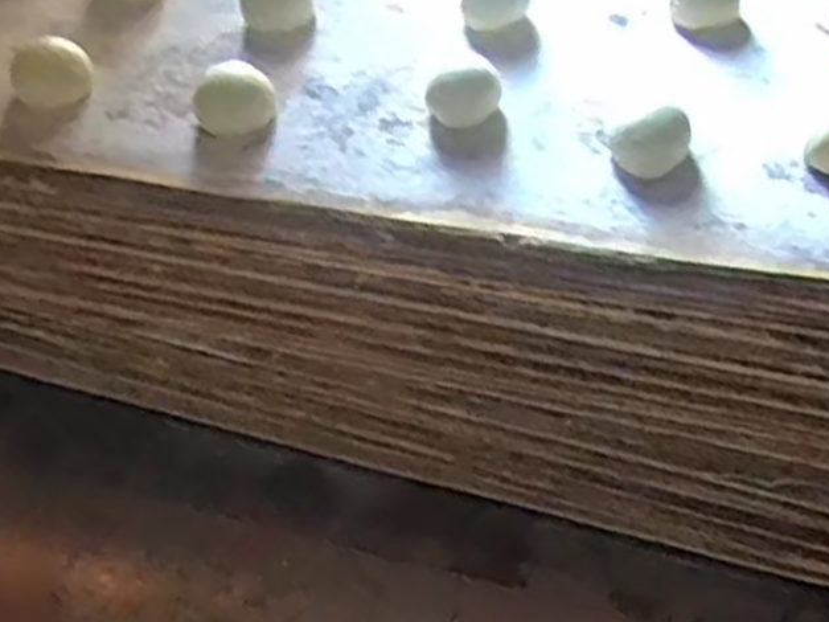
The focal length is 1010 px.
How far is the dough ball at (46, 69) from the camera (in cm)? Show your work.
Edges: (9, 73), (94, 73)
True size ≈ 3.8 cm
Size in the image = 94 - 9 = 85 px
Depth = focal length × true size / size in the image = 1010 × 3.8 / 85 = 45.2 cm
